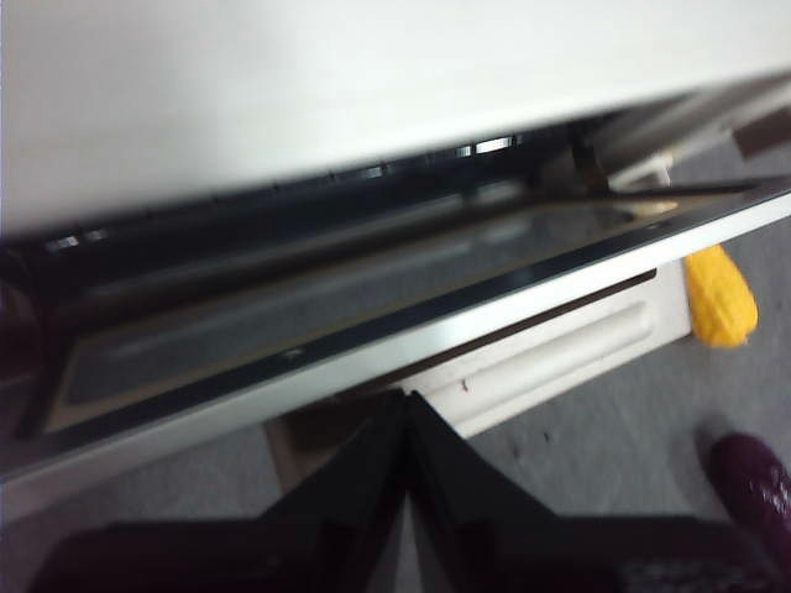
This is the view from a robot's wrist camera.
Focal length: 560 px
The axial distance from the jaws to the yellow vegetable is 24.4 cm.
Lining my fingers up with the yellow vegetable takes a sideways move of 21.1 cm to the right.
